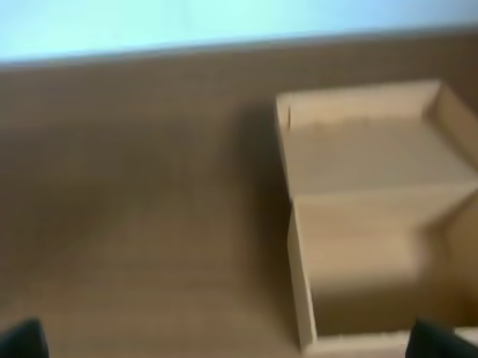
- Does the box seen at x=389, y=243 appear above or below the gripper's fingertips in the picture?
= above
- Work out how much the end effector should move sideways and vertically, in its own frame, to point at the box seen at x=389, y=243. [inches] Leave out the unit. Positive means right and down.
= [7.5, 6.4]
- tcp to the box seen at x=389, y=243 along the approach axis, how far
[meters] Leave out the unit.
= 0.317
